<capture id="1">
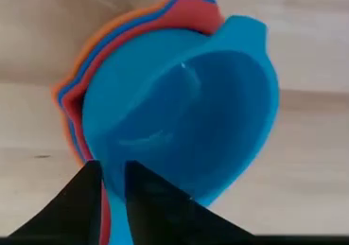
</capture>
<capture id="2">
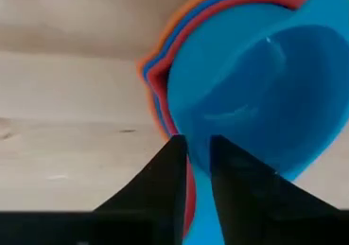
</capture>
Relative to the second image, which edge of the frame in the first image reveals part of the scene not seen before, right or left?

right

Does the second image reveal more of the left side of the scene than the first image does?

yes

